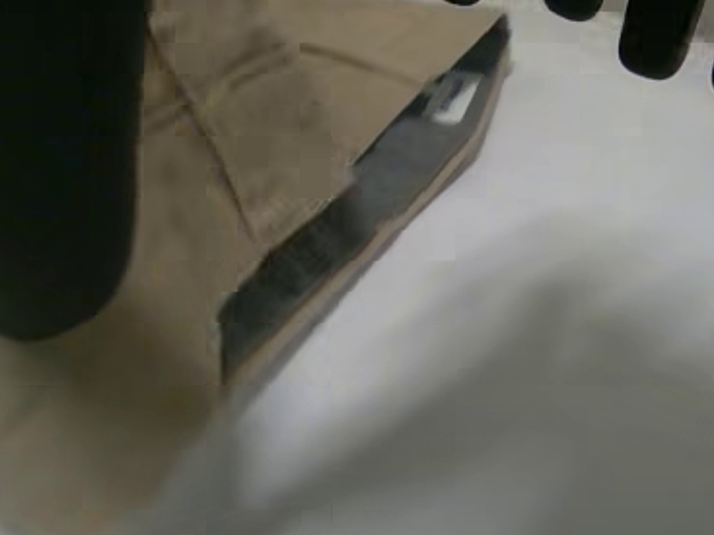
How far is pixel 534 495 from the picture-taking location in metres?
0.230

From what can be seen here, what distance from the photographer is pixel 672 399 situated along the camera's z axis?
258 millimetres

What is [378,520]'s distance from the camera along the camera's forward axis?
0.736ft

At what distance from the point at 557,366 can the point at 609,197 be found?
4.85 inches

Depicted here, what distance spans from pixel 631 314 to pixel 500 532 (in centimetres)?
11.3

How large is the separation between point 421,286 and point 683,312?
0.105 metres

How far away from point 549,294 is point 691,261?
0.235 ft

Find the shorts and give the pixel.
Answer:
[224,232]

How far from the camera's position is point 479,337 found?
282 mm

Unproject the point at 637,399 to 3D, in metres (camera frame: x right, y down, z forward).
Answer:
(0.097, 0.046, 0.259)

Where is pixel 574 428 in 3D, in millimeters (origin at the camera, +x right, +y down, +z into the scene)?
(72, 53, 249)

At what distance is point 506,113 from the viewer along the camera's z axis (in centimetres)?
42.2

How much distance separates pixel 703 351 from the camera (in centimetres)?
27.7

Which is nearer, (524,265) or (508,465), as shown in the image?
(508,465)

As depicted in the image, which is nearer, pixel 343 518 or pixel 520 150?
pixel 343 518

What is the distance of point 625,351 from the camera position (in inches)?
10.91

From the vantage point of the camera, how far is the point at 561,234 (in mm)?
335

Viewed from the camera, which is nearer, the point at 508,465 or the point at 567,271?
the point at 508,465
